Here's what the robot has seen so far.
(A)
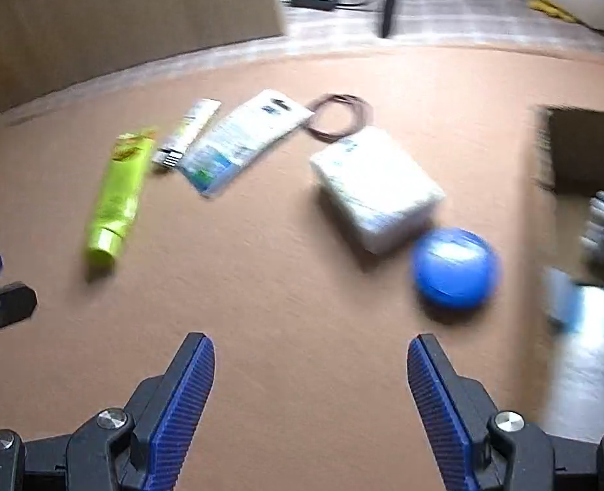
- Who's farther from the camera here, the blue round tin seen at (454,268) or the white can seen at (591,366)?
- The blue round tin.
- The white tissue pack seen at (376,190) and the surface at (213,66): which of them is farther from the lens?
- The surface at (213,66).
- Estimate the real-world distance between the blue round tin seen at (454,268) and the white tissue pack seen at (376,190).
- 6.7 centimetres.
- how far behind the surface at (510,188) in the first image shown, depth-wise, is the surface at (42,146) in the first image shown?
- 18.3 centimetres.
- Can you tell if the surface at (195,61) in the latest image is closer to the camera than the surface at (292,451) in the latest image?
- No.
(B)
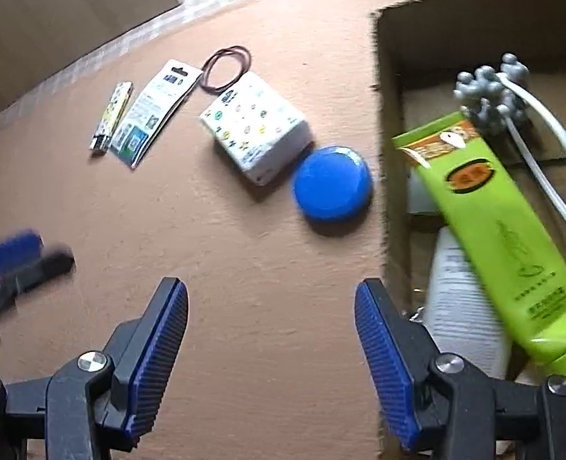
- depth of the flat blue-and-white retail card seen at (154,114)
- 33.8 centimetres.
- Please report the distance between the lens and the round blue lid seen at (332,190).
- 23.8 centimetres.
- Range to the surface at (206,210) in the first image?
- 30.4 centimetres.
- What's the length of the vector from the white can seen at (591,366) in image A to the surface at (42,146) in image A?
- 58.3 centimetres.
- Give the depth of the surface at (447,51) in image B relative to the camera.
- 22.5 centimetres.
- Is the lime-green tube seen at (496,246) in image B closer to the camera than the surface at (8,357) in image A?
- Yes.
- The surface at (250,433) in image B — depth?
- 22.3 centimetres.
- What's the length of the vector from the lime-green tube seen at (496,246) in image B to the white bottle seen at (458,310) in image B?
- 3.4 centimetres.
